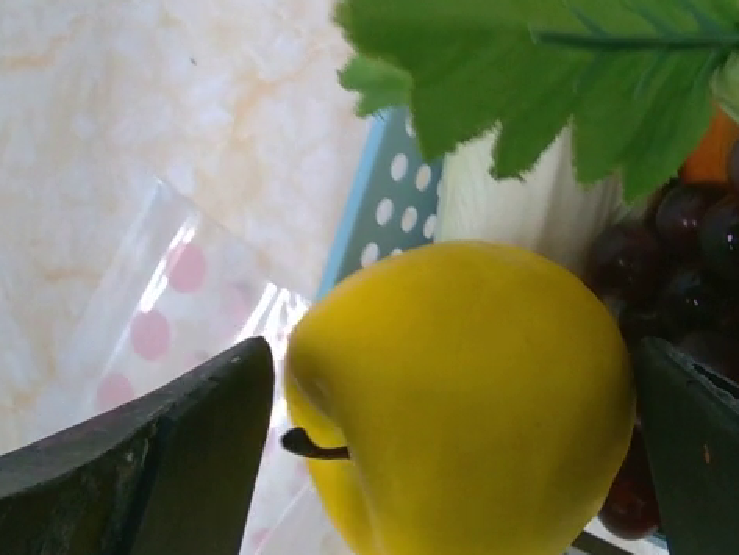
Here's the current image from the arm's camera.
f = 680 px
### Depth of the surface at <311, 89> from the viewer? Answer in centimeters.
About 32.4 cm.

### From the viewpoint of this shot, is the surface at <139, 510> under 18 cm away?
Yes.

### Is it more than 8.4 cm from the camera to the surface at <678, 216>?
Yes.

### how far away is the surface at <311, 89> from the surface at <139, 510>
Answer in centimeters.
About 26.0 cm.

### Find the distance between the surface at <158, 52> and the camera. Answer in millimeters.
About 376 mm.

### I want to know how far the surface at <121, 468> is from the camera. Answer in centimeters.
About 8.8 cm.

